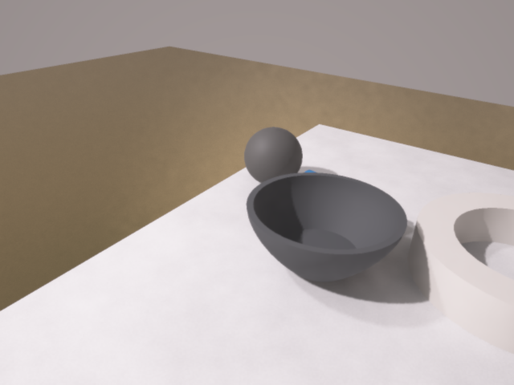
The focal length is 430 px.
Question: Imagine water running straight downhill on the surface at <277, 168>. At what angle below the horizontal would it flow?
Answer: 90°

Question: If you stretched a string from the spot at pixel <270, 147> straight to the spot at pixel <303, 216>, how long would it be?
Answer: 6.0 cm

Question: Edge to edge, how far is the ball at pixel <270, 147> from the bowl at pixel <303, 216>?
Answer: 3.5 cm

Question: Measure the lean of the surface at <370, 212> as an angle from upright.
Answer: 29°

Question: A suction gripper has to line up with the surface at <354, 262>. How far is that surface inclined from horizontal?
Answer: 70°

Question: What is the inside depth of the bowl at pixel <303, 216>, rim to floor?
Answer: 2.8 cm

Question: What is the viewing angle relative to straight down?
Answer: 62°

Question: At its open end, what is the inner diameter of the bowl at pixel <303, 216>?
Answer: 7.6 cm

